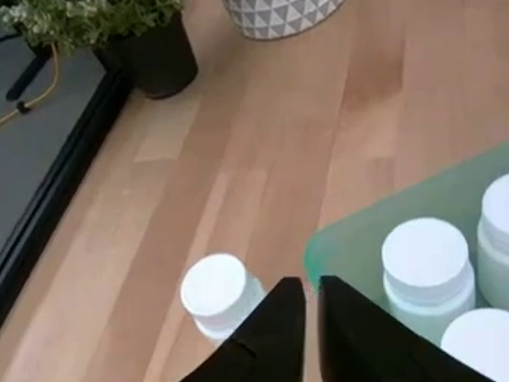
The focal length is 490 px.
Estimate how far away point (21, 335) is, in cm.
35.6
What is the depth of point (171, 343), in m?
0.31
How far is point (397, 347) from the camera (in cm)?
7.2
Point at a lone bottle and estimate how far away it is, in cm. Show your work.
Location: (215, 291)
Edges: (192, 317), (245, 269)
Apparent size = sqrt((245 - 192)^2 + (317 - 269)^2) = 72 px
Physical size: about 3.4 cm
Depth = focal length * physical size / apparent size = 490 * 3.4 / 72 = 23.1 cm
